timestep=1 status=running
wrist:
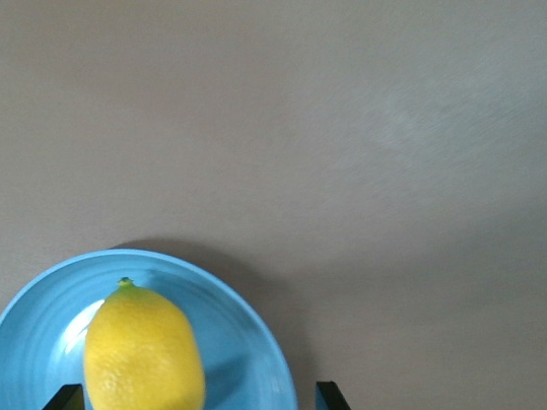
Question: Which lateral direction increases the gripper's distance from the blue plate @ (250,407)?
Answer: Left.

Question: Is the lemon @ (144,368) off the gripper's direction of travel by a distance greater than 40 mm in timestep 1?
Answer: No.

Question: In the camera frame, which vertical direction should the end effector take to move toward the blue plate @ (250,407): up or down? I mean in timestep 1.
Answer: Down.

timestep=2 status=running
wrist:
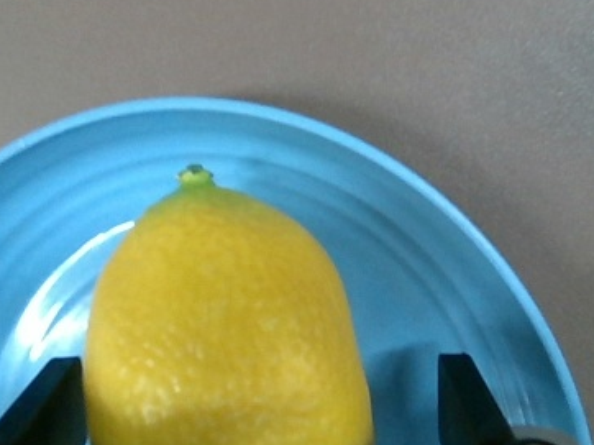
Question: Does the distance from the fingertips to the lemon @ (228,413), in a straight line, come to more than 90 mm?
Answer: No.

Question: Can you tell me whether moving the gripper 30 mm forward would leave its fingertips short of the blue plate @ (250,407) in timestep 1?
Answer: Yes.

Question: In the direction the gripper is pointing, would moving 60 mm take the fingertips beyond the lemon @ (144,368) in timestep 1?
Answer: Yes.

